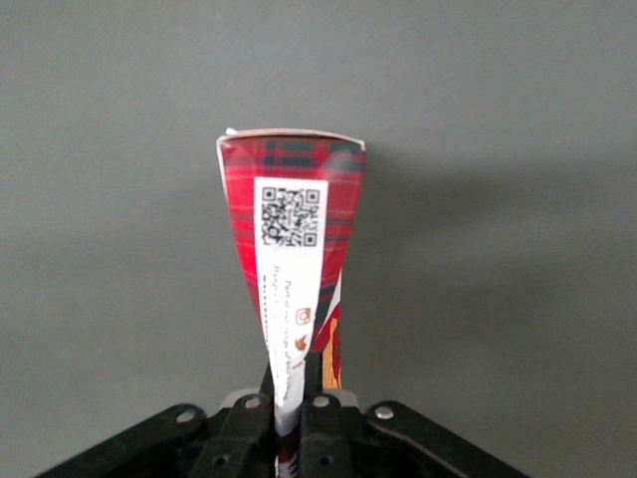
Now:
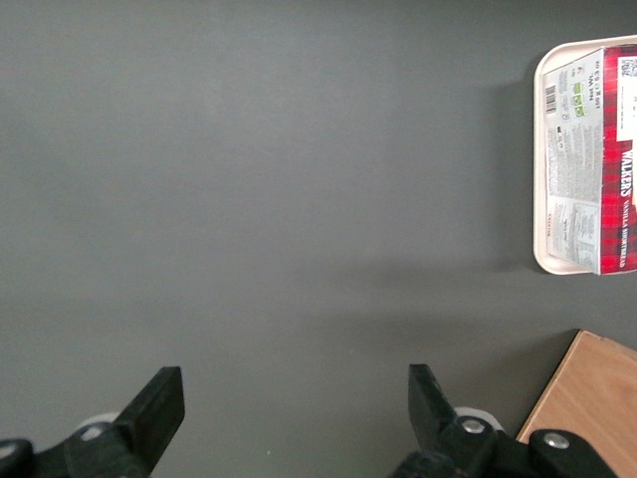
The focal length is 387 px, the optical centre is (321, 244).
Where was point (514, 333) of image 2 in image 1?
out of view
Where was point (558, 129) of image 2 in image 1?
out of view
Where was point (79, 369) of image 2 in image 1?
out of view
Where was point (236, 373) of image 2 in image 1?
out of view
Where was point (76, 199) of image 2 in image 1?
out of view
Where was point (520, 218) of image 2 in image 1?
out of view
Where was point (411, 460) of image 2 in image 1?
on the gripper
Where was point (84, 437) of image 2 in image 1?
on the gripper
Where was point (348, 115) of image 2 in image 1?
[399, 76]
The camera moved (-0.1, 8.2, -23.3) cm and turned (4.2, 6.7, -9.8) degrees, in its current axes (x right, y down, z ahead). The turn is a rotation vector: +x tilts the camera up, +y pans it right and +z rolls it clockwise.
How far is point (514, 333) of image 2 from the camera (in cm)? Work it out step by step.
Match in image 1: out of view, so can't triangulate
Estimated depth ≈ 49.9 cm
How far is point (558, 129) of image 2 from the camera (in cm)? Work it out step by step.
Match in image 1: out of view, so can't triangulate
Estimated depth ≈ 42.5 cm
